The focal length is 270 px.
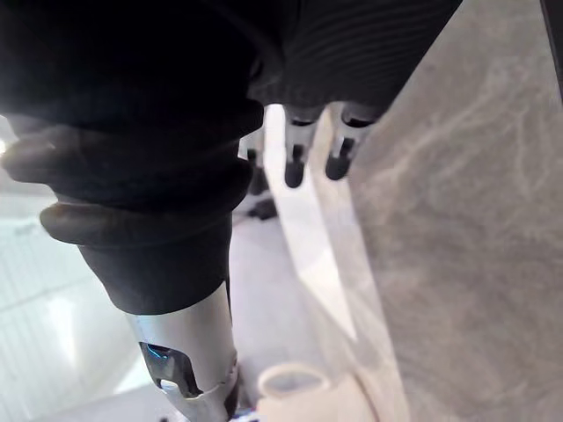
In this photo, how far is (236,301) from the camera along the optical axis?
645 mm

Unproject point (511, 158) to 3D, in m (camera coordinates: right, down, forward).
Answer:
(0.154, -0.041, 0.171)

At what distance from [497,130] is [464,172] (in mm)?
35

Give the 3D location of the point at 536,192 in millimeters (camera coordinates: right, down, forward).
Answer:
(173, -19, 173)

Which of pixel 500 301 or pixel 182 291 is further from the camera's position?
pixel 500 301

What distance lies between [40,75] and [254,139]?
0.334ft

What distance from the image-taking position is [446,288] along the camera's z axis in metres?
0.17

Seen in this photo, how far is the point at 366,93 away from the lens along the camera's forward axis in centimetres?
8.5

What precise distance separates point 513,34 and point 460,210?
119 mm

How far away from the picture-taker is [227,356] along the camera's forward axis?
0.262ft

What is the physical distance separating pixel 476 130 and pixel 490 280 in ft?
0.32

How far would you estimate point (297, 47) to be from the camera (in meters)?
0.06

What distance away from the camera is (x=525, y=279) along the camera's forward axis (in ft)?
0.58

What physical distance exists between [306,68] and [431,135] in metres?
0.13

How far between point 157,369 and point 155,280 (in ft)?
0.10

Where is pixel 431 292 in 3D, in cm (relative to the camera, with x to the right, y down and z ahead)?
(10.3, 4.6, 17.4)

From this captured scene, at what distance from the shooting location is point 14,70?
34mm

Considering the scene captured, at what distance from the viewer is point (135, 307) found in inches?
2.50

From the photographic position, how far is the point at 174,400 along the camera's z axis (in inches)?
3.14

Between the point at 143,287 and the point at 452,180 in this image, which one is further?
the point at 452,180

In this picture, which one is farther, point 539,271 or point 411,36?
point 539,271
